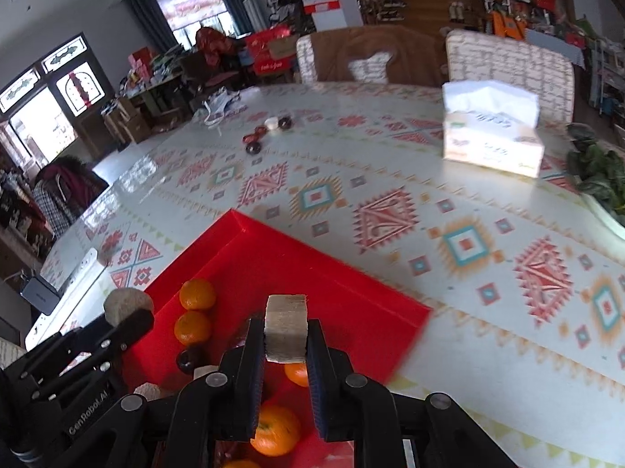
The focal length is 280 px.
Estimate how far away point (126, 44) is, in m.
3.499
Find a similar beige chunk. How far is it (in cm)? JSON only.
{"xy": [286, 333], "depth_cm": 10.9}
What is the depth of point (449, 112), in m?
0.272
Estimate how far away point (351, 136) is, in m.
0.408
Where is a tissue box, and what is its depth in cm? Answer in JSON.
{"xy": [491, 132], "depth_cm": 23.8}
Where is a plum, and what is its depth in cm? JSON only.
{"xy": [190, 360], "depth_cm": 21.3}
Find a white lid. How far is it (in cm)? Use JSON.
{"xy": [268, 124], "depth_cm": 50.0}
